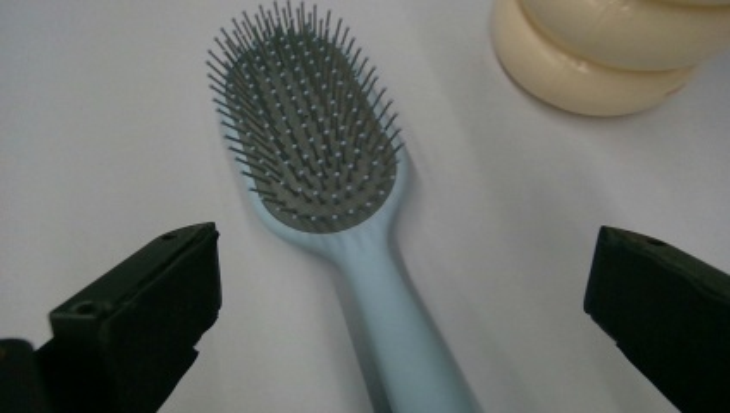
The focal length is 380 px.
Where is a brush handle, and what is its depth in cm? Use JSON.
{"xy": [427, 389], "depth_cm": 13.5}
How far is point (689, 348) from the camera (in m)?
0.061
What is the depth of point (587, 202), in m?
0.174
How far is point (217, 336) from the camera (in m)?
0.156
